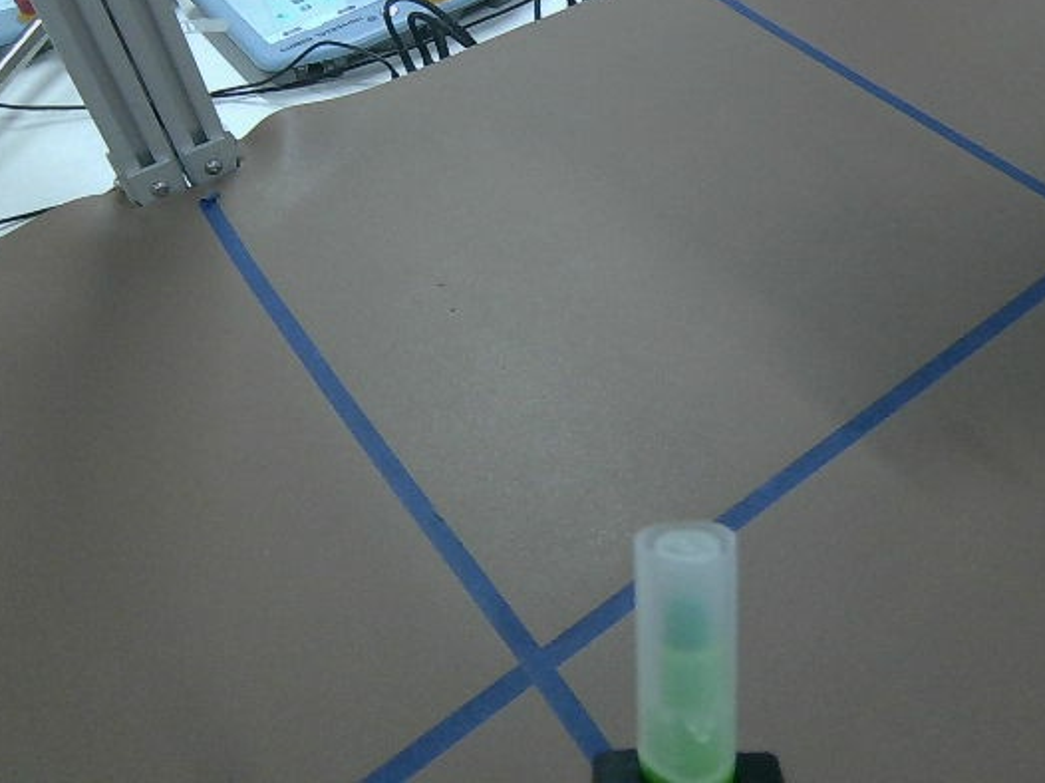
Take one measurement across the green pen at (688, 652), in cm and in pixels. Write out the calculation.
True size ≈ 1.6 cm
Edge pixels: (638, 652), (736, 652)
Size in the image = 736 - 638 = 98 px
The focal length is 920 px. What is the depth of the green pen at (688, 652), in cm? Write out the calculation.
Distance from the camera = focal length × true size / size in the image = 920 × 1.6 / 98 = 15.0 cm
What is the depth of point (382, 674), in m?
0.365
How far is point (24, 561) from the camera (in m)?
0.401
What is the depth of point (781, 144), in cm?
58.4
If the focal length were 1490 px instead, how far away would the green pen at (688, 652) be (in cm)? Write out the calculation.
Distance from the camera = focal length × true size / size in the image = 1490 × 1.6 / 98 = 24.3 cm
